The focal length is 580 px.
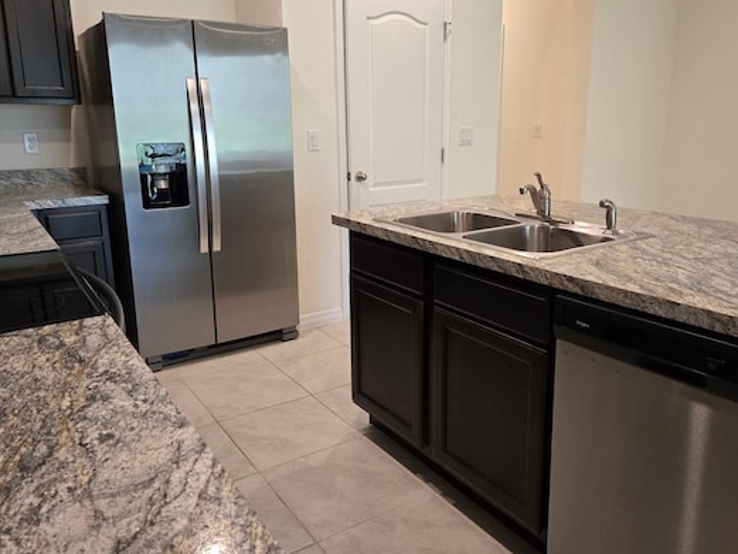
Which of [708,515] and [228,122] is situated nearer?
[708,515]

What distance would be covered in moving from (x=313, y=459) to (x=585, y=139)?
359 centimetres

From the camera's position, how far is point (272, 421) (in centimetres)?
263

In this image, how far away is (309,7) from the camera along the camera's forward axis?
3.31 metres

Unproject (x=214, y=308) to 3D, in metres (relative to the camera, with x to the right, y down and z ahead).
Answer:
(-0.86, 0.17, 3.26)

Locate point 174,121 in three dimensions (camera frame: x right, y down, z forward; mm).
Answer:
(-975, -785, 2914)

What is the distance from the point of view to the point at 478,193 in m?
4.27

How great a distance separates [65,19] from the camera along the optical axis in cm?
295

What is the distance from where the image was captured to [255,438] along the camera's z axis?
98.0 inches

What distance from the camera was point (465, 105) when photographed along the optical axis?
4.04 metres

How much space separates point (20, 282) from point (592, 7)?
4.49 metres

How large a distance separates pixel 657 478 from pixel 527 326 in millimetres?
471

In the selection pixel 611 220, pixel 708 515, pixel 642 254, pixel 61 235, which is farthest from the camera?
pixel 61 235

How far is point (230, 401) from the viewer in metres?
2.82

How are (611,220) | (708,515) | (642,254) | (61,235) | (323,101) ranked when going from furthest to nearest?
(323,101) → (61,235) → (611,220) → (642,254) → (708,515)

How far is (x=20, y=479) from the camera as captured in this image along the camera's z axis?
25.9 inches

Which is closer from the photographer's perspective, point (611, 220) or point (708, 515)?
point (708, 515)

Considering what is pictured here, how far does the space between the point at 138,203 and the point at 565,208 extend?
2.04 meters

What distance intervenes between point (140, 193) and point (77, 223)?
0.36 meters

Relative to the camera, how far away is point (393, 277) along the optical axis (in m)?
2.11

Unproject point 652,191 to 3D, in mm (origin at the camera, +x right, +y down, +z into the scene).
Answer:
(2619, -787, 5333)

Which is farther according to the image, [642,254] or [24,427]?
[642,254]

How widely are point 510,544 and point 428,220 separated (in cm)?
118
